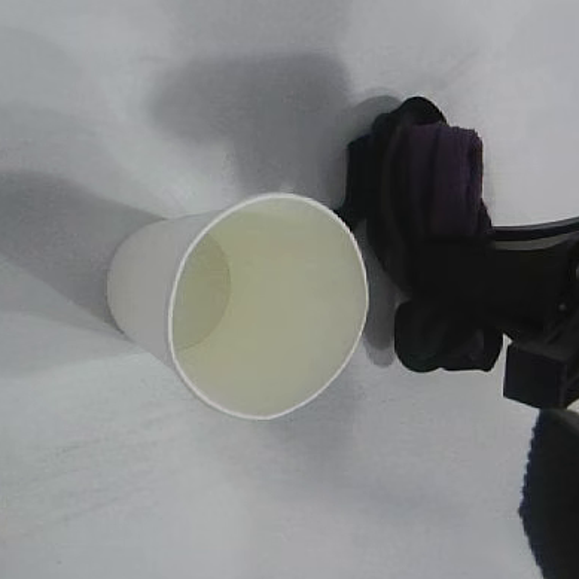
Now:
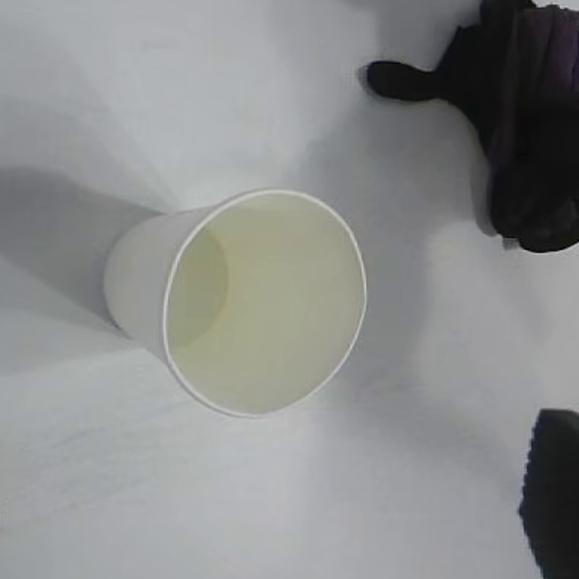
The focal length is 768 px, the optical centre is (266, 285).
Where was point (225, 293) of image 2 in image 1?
[225, 300]
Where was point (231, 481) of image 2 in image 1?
[229, 488]
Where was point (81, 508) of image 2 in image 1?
[79, 513]
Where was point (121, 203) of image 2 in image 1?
[123, 208]
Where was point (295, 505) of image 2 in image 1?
[293, 513]
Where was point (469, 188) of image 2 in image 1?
hidden
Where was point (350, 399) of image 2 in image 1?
[348, 407]
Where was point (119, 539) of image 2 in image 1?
[117, 545]
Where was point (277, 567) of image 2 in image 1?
[274, 576]
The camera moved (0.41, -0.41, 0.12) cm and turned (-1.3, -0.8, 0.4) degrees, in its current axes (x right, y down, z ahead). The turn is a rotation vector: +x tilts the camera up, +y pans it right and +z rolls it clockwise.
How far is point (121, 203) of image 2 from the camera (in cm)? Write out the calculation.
Match in image 1: (123, 208)
Lens distortion: small
Corrected for the turn = (123, 208) rotated by (1.3, 0.8, -0.4) degrees = (133, 192)
Disparity in x = 133 − 121 = 12 px
Pixels from centre = 133 − 266 = -133 px
Depth = (focal length × move right − pixels from centre × move ahead) ÷ disparity = (768 × 0.41 − (-133) × 0.12) ÷ 12 = (314.88 − (-15.96)) ÷ 12 = 330.84 ÷ 12 = 27.6 cm
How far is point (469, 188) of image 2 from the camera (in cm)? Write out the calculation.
Match in image 1: hidden, so can't triangulate
Estimated depth ≈ 38.2 cm
